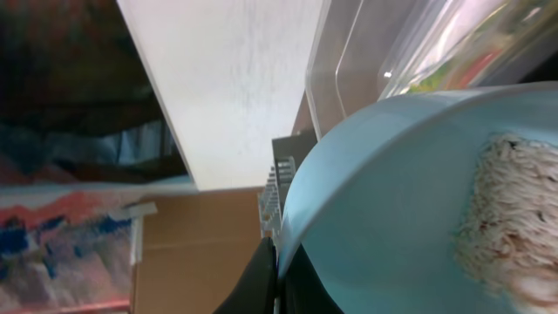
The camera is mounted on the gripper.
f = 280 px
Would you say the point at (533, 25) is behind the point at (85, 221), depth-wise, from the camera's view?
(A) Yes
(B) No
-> B
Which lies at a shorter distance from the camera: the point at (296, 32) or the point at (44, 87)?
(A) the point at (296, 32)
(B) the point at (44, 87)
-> A
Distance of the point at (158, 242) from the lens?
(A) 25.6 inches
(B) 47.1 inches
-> B
